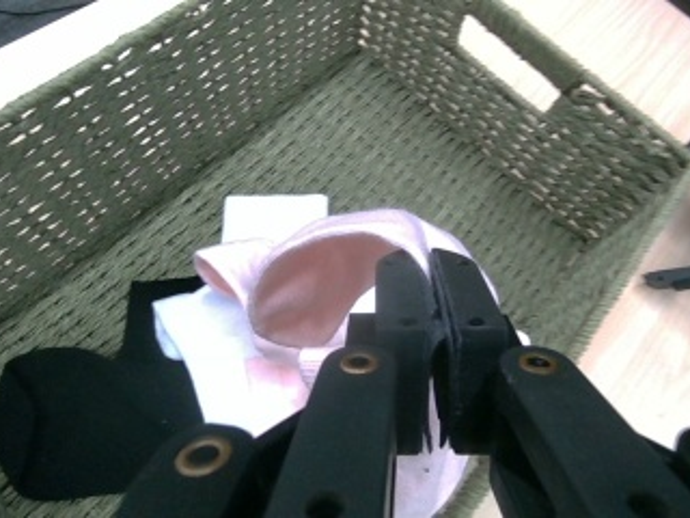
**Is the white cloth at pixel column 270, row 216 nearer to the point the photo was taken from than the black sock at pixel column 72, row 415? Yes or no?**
No.

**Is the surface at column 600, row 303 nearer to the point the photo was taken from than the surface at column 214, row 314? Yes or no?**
Yes.

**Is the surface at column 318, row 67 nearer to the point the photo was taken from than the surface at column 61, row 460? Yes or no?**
No.

